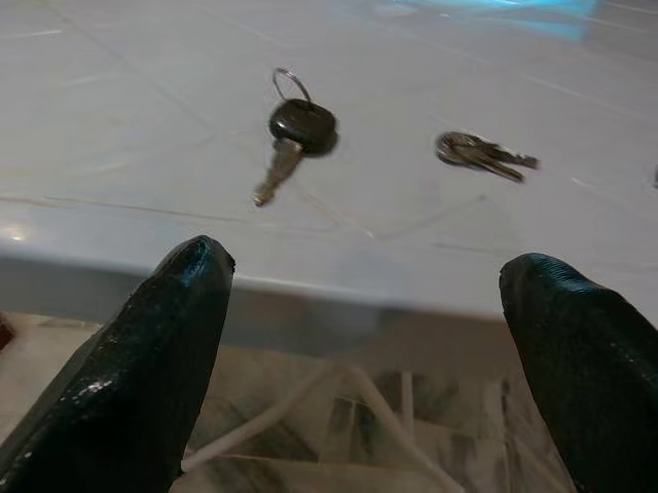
(1) Locate a black-headed key with one point.
Solution: (293, 128)
(2) how far away is the point at (558, 156) from the point at (241, 115)
Solution: 0.18 m
